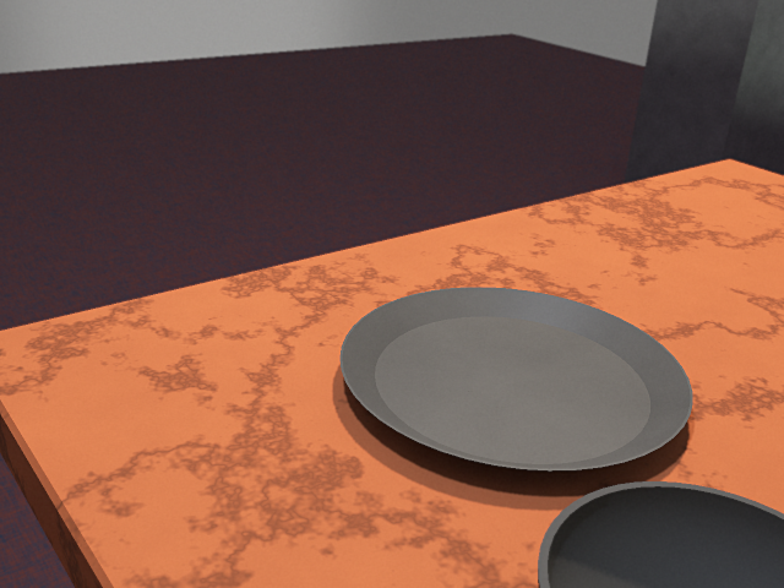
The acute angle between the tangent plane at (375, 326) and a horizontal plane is 32 degrees.
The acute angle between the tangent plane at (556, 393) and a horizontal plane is 0 degrees.
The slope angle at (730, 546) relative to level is 55 degrees.
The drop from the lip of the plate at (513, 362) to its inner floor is 0.3 inches.
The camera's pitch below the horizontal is 26 degrees.
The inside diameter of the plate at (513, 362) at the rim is 5.5 inches.
